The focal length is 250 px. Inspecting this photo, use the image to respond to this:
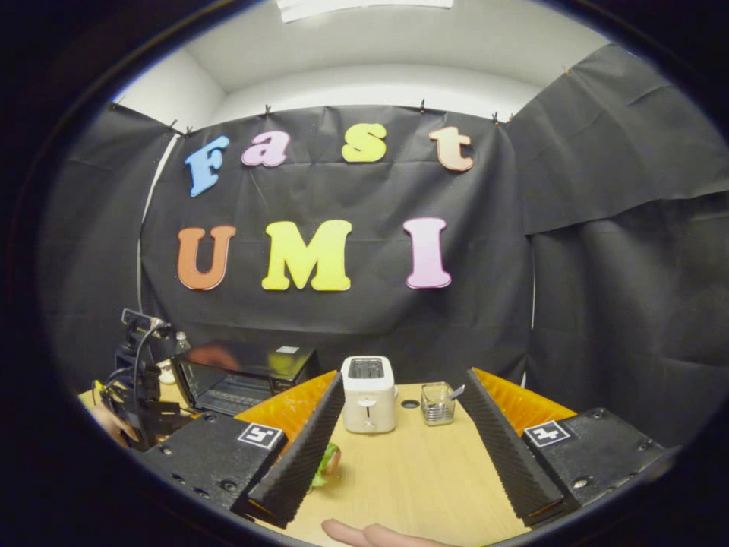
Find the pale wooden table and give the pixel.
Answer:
(407, 471)

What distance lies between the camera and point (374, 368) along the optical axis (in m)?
0.603

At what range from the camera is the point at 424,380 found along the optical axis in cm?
87.2

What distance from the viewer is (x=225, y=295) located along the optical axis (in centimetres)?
92.7

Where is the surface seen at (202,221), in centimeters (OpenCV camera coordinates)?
(-77.3, -27.7, 94.6)

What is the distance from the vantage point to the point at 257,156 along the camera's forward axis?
0.981 m

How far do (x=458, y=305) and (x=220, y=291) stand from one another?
987mm

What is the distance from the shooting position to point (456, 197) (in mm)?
893

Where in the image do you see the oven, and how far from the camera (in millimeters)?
[240, 376], 439 millimeters

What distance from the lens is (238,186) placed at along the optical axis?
100.0 cm

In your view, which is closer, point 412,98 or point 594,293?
point 594,293

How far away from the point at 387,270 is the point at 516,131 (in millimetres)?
991

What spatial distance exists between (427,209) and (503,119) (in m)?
0.817

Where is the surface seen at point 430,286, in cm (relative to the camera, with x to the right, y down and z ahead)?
(24.4, 5.3, 88.9)

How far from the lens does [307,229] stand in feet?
3.101

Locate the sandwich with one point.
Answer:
(326, 462)

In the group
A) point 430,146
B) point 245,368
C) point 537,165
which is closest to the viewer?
point 245,368

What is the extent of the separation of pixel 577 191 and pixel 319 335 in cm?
111.3

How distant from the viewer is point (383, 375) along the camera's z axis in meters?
0.537
